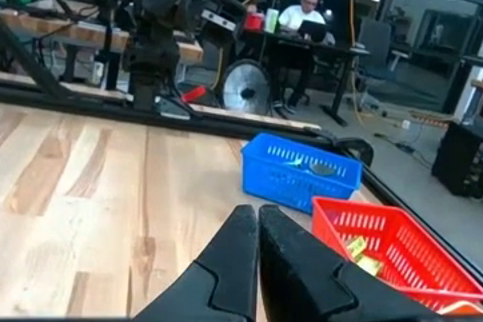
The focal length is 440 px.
The estimated width of the blue basket at (x=267, y=173) is 14.0 centimetres.
In this photo, of the orange basket at (x=423, y=273) and the blue basket at (x=267, y=173), the one closer to the camera is the orange basket.
